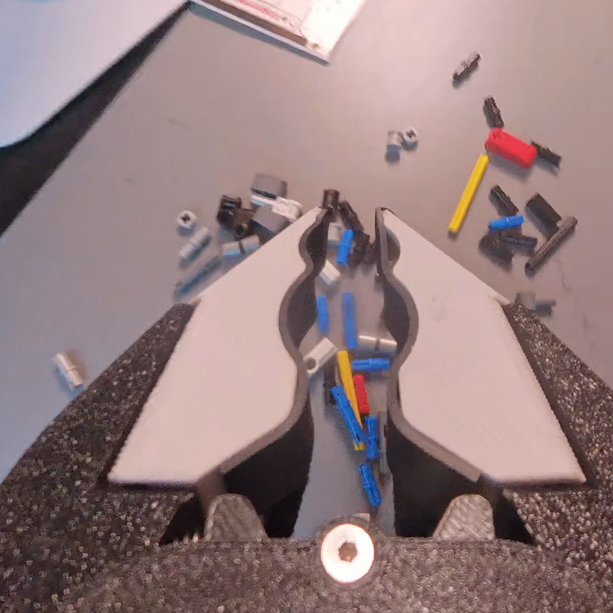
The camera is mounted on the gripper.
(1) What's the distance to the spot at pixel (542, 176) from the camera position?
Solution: 19.4cm.
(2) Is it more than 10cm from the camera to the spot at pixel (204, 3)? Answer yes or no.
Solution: Yes.
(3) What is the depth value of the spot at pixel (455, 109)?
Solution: 20.5cm.
